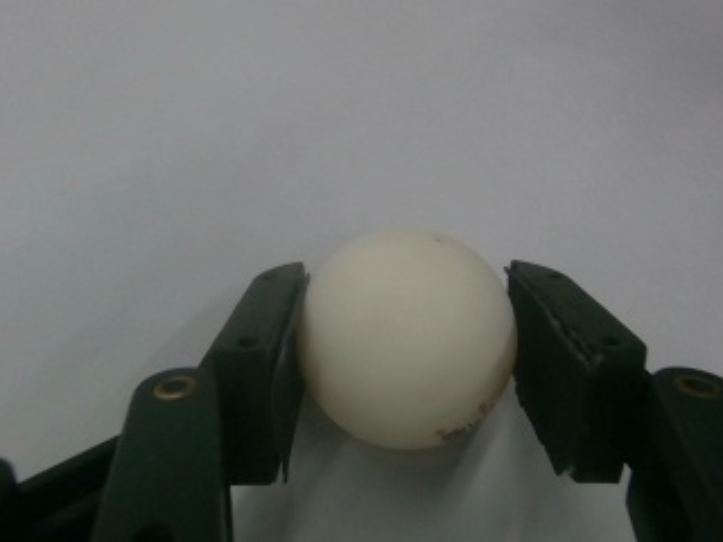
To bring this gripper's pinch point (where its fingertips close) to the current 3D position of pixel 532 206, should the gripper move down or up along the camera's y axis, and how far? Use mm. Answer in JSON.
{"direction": "up", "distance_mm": 26}

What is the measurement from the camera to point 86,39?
158mm

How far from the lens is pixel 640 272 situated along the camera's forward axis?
131 mm

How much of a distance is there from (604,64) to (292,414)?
0.171 m

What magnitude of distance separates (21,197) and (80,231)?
20mm

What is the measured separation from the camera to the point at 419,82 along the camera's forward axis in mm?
162

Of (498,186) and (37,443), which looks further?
(498,186)

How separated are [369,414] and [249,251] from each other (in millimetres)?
63

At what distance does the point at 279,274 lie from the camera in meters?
0.092

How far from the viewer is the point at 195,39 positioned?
0.162m

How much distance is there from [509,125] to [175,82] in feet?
0.346

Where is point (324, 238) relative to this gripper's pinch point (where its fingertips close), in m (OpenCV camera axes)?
(-0.019, -0.016, 0.013)

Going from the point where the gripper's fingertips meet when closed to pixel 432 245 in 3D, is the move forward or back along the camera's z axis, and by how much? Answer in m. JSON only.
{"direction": "back", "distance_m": 0.032}

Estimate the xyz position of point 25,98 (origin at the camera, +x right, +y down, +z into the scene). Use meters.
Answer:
(-0.098, -0.050, 0.142)

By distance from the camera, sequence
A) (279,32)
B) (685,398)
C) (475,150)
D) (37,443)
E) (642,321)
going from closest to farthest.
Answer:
(685,398)
(37,443)
(642,321)
(475,150)
(279,32)

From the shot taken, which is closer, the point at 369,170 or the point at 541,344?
the point at 541,344

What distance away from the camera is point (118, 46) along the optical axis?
157 millimetres

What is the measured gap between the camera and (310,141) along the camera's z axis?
0.471 feet

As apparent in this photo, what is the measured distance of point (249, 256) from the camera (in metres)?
0.121

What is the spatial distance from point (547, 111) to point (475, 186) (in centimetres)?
4.5

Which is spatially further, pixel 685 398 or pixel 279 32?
pixel 279 32

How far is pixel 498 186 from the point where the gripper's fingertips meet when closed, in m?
0.052

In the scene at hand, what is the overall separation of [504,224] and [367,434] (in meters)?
0.079

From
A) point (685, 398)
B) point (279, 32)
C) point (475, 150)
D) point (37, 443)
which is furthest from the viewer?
point (279, 32)

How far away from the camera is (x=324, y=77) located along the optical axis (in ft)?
0.520

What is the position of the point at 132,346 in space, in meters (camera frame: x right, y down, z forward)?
(-0.050, 0.017, 0.107)

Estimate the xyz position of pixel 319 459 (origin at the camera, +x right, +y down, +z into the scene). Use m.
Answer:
(-0.008, 0.038, 0.099)
